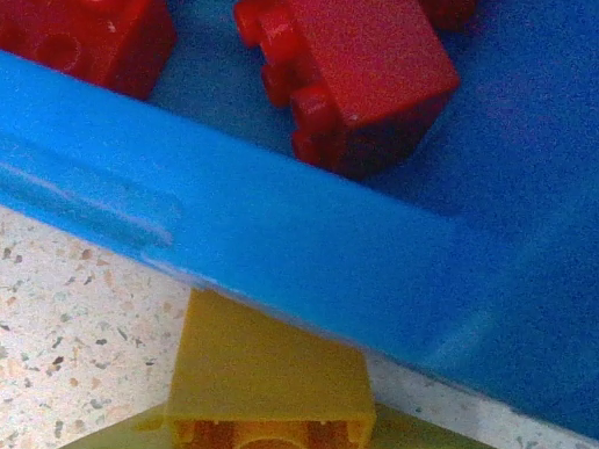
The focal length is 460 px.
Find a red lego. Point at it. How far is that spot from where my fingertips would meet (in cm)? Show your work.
Where the fingertips would meet: at (273, 428), depth ≈ 9.3 cm
Red lego: at (359, 63), depth ≈ 7.2 cm
Forward = object depth − fingertip depth = 7.2 − 9.3 = -2.1 cm
Right of the fingertips ≈ 1.3 cm
Down from the fingertips ≈ -6.6 cm
Straight-line distance = √(forward² + right² + down²) = √((-2.1)² + 1.3² + (-6.6)²) = 7.0 cm
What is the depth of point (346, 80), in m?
0.071
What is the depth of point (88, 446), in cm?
7.2
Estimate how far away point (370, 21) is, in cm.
7.2
